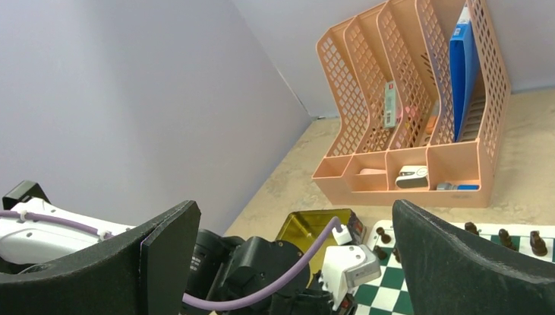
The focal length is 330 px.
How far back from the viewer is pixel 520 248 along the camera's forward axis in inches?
16.45

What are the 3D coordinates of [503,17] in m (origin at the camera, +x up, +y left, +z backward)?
(0.258, -0.416, -0.586)

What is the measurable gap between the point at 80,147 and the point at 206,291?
1.947ft

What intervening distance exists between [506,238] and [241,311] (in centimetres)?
35.3

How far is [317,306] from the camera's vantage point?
361 millimetres

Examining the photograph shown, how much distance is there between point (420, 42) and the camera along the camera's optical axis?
67.8 cm

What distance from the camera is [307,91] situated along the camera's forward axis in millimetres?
1088

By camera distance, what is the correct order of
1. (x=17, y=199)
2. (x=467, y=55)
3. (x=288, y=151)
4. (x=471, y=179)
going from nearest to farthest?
(x=17, y=199), (x=467, y=55), (x=471, y=179), (x=288, y=151)

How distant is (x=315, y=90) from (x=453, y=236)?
99.5cm

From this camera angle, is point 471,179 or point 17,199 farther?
point 471,179

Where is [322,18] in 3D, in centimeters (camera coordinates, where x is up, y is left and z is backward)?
(34.9, -11.5, -84.2)

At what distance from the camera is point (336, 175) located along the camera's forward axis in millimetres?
735

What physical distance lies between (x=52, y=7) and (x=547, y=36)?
986 mm

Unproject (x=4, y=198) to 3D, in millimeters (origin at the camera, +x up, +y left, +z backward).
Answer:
(-48, 315, -397)

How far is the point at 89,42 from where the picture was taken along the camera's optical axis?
2.572 ft

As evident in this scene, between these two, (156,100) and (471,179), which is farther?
(156,100)

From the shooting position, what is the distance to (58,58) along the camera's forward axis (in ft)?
2.46

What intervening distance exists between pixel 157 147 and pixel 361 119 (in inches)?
20.79

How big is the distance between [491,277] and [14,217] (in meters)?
0.46

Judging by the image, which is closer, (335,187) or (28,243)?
(28,243)

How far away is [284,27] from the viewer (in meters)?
0.94

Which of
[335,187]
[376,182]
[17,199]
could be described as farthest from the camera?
[335,187]

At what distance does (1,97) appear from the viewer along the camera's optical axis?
0.69 meters
